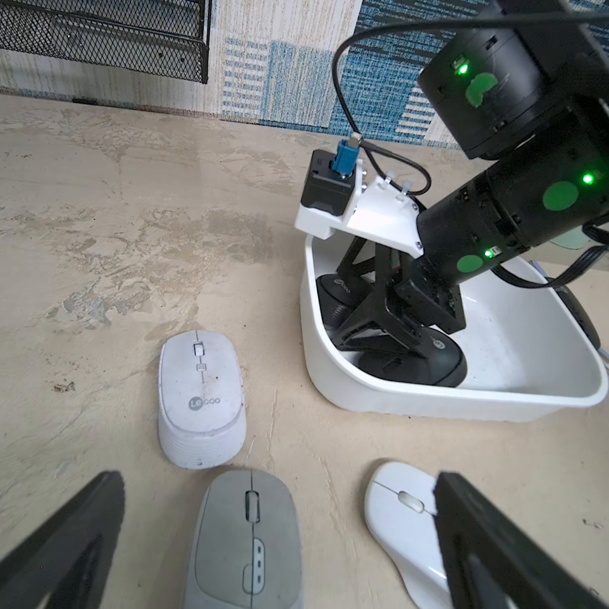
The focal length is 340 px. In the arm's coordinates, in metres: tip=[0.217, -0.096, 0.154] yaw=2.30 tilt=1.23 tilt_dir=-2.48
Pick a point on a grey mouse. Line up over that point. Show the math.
Grey mouse: pixel (247, 539)
Spot straight below the gripper: (239, 555)
Error right in the image ≈ 0.003 m
Error up in the image ≈ 0.007 m
Image right, in the arm's axes = (cos(yaw), sin(yaw)) = (cos(2.30), sin(2.30)) = (-0.666, 0.746)
Image up, in the arm's axes = (-sin(yaw), cos(yaw)) = (-0.746, -0.666)
Move = error right * image right + error up * image up = 0.003 * (-0.666, 0.746) + 0.007 * (-0.746, -0.666) = (-0.007, -0.002) m
Target = tip + move = (0.217, -0.096) + (-0.007, -0.002) = (0.210, -0.098) m
Length of the move = sqrt((-0.007)^2 + (-0.002)^2) = 0.007 m
Lined up before the move (within 0.02 m)? 0.007 < 0.02, so yes
